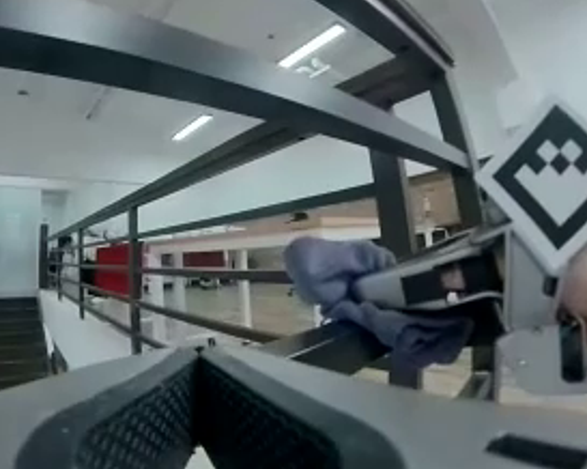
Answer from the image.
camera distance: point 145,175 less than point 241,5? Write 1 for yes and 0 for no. 0
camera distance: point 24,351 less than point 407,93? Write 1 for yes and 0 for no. 0
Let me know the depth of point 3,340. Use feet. 11.7 ft
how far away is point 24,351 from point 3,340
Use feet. 1.4 ft
